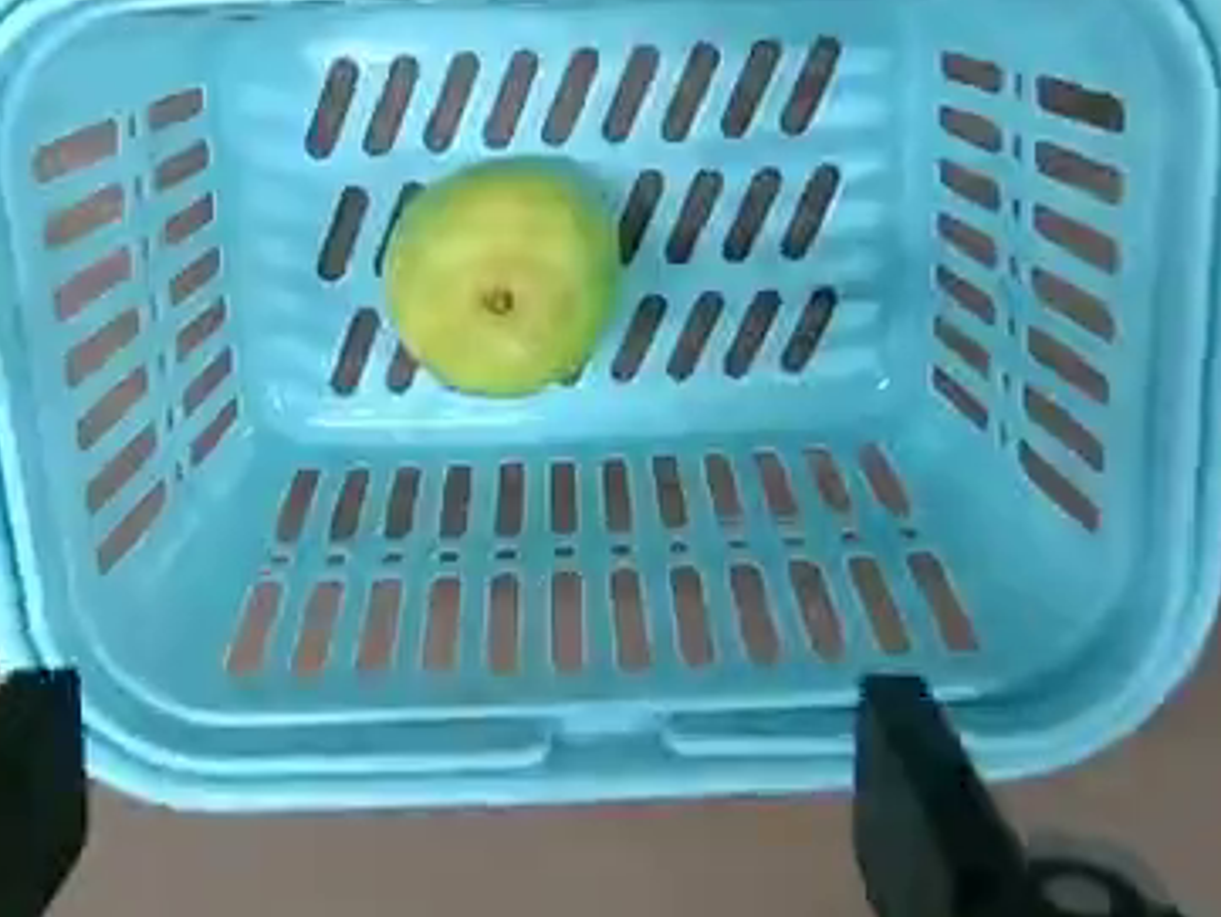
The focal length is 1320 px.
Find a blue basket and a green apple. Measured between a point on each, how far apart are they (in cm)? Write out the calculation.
Blue basket: at (921, 133), depth ≈ 47.8 cm
Green apple: at (498, 265), depth ≈ 42.9 cm
Gap in the image plane ≈ 15.9 cm
Depth gap = 47.8 - 42.9 = 4.9 cm
Total distance = sqrt(gap in the image plane^2 + depth gap^2) = sqrt(15.9^2 + 4.9^2) = 16.6 cm
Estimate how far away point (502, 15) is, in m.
0.47
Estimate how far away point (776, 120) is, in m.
0.48
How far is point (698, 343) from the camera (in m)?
0.51
